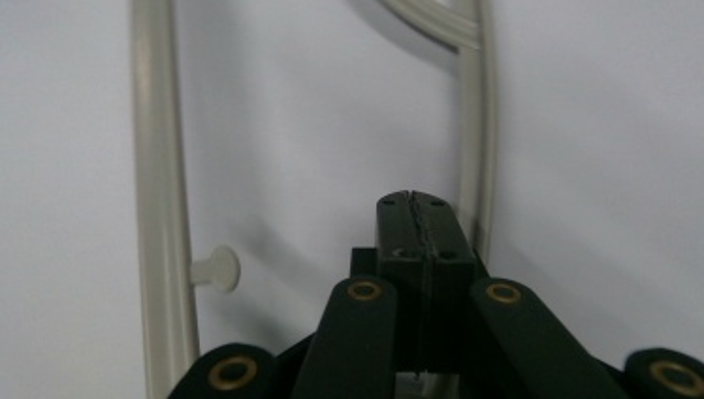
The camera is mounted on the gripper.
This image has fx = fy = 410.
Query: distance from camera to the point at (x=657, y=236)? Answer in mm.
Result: ~131 mm
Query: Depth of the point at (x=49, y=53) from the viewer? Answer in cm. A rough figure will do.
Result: ~16 cm
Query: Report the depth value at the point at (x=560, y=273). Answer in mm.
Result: ~132 mm
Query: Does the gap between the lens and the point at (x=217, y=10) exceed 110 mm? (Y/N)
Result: Y
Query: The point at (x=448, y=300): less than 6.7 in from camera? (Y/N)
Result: Y
